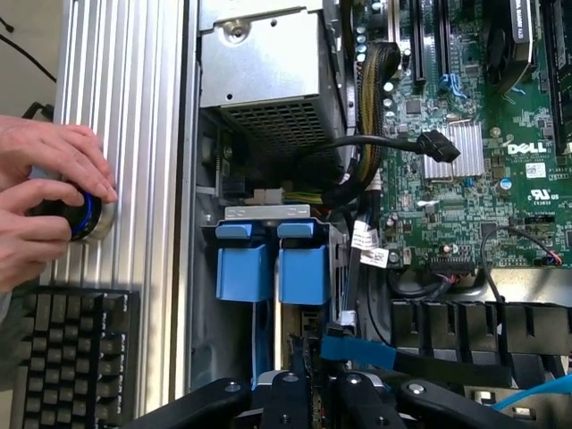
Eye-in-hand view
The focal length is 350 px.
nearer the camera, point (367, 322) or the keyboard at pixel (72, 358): point (367, 322)
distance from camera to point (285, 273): 17.0 cm
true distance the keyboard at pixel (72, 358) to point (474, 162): 40.4 cm
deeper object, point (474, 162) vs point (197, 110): point (474, 162)
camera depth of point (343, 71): 29.5 cm
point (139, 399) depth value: 35.3 cm
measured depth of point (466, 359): 20.2 cm
